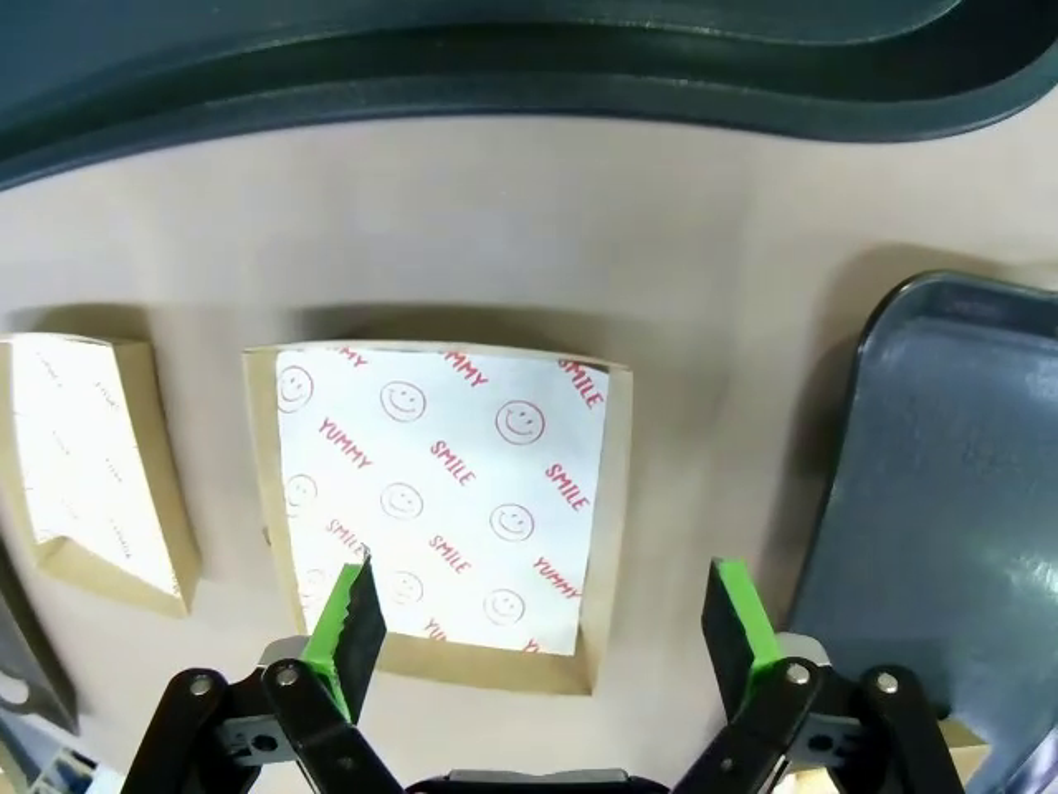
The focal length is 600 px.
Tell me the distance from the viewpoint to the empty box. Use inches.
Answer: The empty box appears at a camera distance of 8.8 inches.
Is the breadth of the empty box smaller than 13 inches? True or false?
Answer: True
